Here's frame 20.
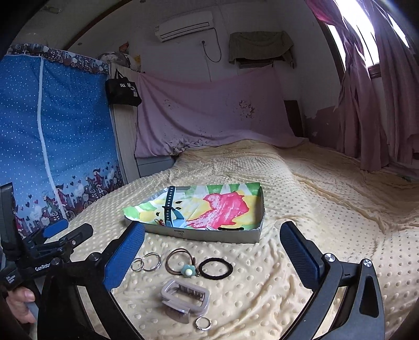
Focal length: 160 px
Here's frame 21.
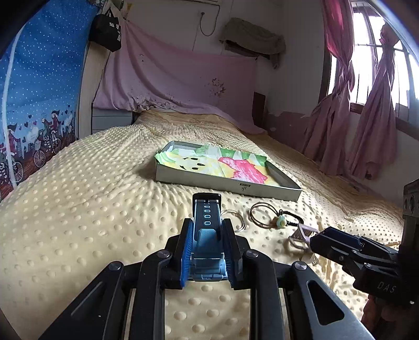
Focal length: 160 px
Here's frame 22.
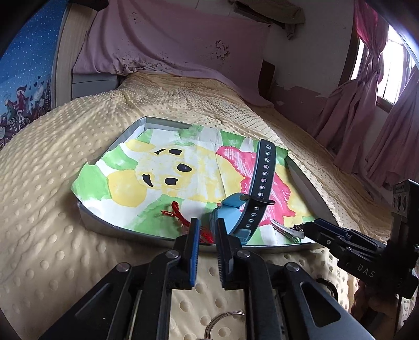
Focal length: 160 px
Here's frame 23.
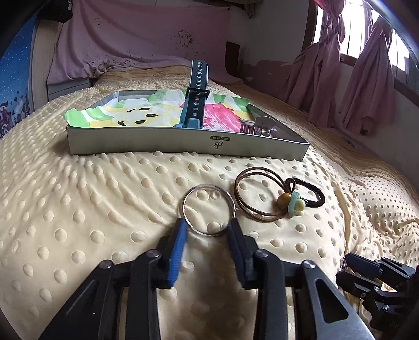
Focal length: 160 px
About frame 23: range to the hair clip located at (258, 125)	21 cm
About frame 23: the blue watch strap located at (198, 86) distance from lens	15 cm
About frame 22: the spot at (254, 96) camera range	127 cm
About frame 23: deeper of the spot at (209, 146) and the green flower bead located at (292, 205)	The spot at (209, 146)
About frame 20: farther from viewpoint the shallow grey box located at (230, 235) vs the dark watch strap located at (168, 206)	The dark watch strap
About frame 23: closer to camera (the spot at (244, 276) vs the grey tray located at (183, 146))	The spot at (244, 276)
